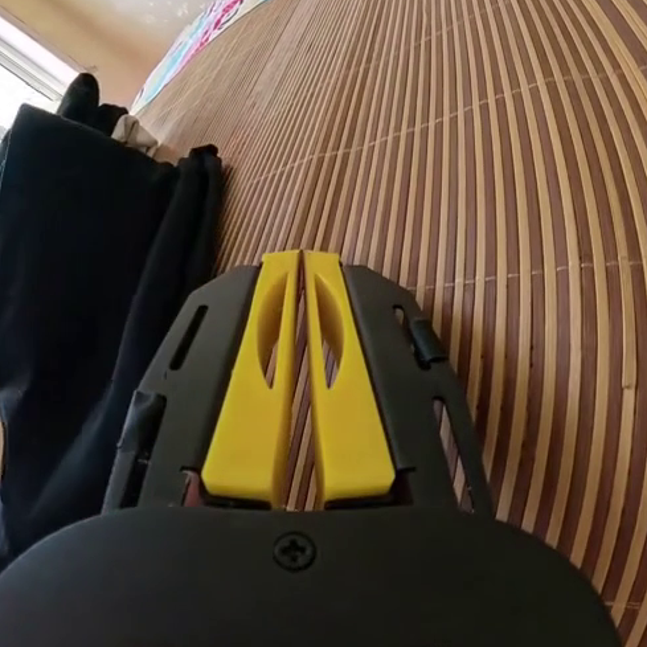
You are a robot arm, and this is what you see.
**Give a pixel on a bamboo mat, and its distance along the optical axis in metres.**
(613, 172), 0.133 meters

**How far is the spot at pixel (486, 335) from the spot at pixel (89, 561)? Tell me briefly.**
Roughly 0.158 meters.

**How far away does the spot at pixel (533, 207) sit from the point where this was shot? Tell me briefly.**
0.157 meters or so.

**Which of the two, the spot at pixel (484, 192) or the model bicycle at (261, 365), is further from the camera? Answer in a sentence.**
I can't spot any model bicycle.

**Give the pixel coordinates of the black pants.**
(84, 294)

